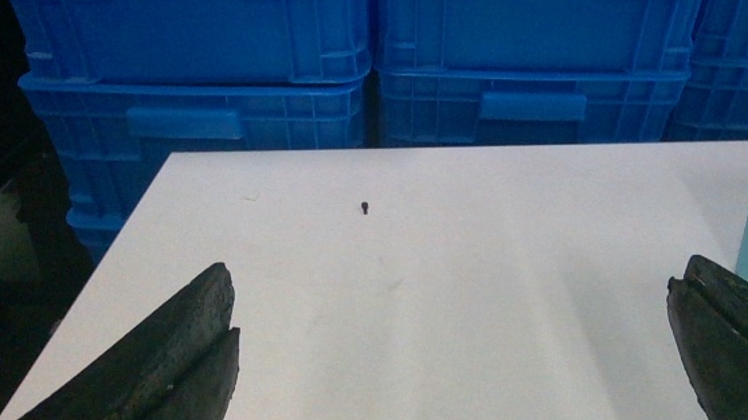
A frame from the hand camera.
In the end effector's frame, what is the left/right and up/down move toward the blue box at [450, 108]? right by 3.1 cm, down by 17.0 cm
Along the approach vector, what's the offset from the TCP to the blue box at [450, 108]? 41.3 cm
